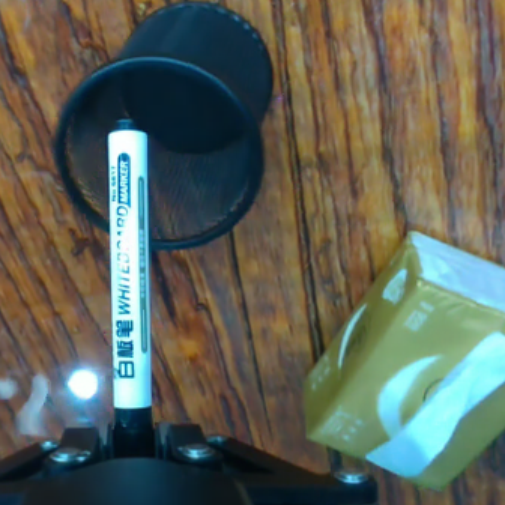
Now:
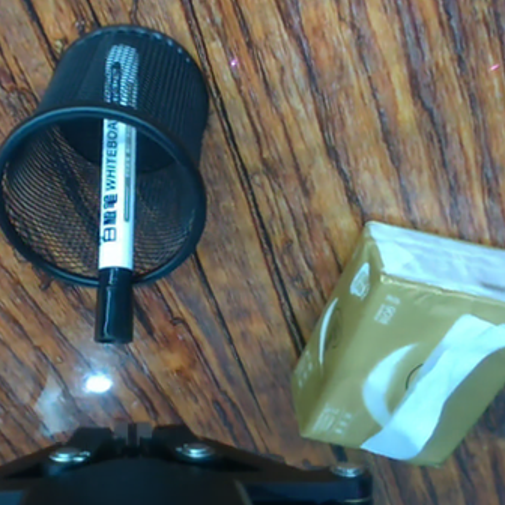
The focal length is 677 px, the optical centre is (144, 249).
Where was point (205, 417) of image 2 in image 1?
[209, 411]
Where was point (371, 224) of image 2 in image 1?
[414, 234]
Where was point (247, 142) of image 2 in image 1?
[306, 132]
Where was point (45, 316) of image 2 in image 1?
[72, 282]
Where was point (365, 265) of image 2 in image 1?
[403, 270]
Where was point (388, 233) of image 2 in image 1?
[429, 245]
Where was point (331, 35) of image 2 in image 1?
[409, 37]
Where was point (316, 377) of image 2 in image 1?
[332, 381]
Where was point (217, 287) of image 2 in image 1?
[247, 278]
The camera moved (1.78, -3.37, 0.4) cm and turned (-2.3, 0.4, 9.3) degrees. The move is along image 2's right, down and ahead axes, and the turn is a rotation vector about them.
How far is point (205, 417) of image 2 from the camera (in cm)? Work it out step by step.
Match in image 1: (209, 411)
Lens distortion: small
With the camera's turn undone = (209, 411) rotated by (2.3, -0.4, -9.3) degrees = (227, 370)
Parallax in y = 370 - 417 = -47 px
Pixels from centre = 370 - 249 = 121 px
Depth = (focal length * move down - pixels from centre * move ahead) / parallax = (677 * (-3.37) - 121 * 0.4) / (-47) = (-2281.49 - 48.4) / (-47) = -2329.89 / (-47) = 49.6 cm
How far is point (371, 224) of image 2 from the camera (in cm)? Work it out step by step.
Match in image 1: (414, 234)
Lens distortion: small
With the camera's turn undone = (414, 234) rotated by (2.3, -0.4, -9.3) degrees = (401, 164)
Parallax in y = 164 - 224 = -60 px
Pixels from centre = 164 - 249 = -85 px
Depth = (focal length * move down - pixels from centre * move ahead) / parallax = (677 * (-3.37) - (-85) * 0.4) / (-60) = (-2281.49 - (-34)) / (-60) = -2247.49 / (-60) = 37.5 cm
